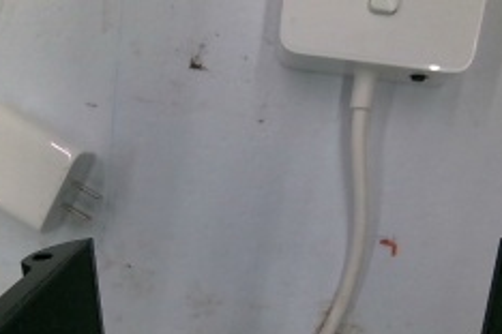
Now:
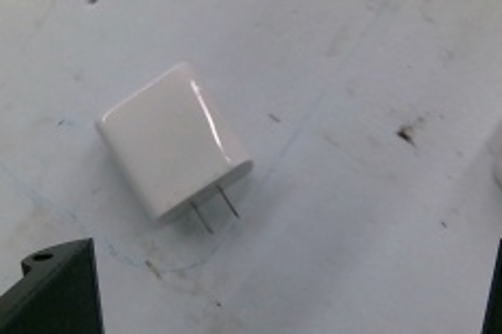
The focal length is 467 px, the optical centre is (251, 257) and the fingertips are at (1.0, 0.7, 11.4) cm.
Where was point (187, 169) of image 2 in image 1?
[41, 182]
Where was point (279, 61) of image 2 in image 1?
[71, 55]
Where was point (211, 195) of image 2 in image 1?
[76, 192]
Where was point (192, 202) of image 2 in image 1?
[64, 204]
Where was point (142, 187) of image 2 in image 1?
[17, 212]
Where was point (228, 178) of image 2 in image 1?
[77, 174]
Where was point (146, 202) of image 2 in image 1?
[26, 222]
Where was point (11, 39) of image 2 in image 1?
out of view
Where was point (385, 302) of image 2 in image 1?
[248, 203]
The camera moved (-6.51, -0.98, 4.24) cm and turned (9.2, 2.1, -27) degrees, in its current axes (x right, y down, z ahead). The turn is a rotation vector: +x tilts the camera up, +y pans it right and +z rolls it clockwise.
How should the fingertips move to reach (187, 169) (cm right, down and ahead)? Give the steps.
In image 1: (41, 182)
Lens distortion: small
Corrected for the turn = (41, 182) rotated by (-9.2, -2.1, 27) degrees = (66, 165)
Shift in x = 66 - 187 = -121 px
Pixels from centre = 66 - 251 = -185 px
Depth = (focal length * move right - pixels from centre * move ahead) / shift = (467 * (-6.51) - (-185) * 4.24) / (-121) = (-3040.17 - (-784.4)) / (-121) = -2255.77 / (-121) = 18.6 cm
Right of the camera = (x - centre x) * depth / focal length = (187 - 251) * 18.6 / 467 = -2.5 cm
Down from the camera = (y - centre y) * depth / focal length = (169 - 257) * 18.6 / 467 = -3.5 cm
From the fingertips = (right, down, depth) - fingertips = (-2.5, -3.5, 18.6) - (1.0, 0.7, 11.4) = (-3.5, -4.2, 7.2) cm
If I closed now, would that point be between the fingertips? no
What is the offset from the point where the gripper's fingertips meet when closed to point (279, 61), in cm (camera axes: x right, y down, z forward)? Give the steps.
In image 1: (71, 55)
Lens distortion: small
Corrected for the turn = (71, 55) rotated by (-9.2, -2.1, 27) degrees = (153, 76)
Shift in x = 153 - 279 = -126 px
Pixels from centre = 153 - 251 = -98 px
Depth = (focal length * move right - pixels from centre * move ahead) / shift = (467 * (-6.51) - (-98) * 4.24) / (-126) = (-3040.17 - (-415.52)) / (-126) = -2624.65 / (-126) = 20.8 cm
Right of the camera = (x - centre x) * depth / focal length = (279 - 251) * 20.8 / 467 = 1.2 cm
Down from the camera = (y - centre y) * depth / focal length = (61 - 257) * 20.8 / 467 = -8.7 cm
From the fingertips = (right, down, depth) - fingertips = (1.2, -8.7, 20.8) - (1.0, 0.7, 11.4) = (0.2, -9.4, 9.4) cm
If I closed now, would that point be between the fingertips? no
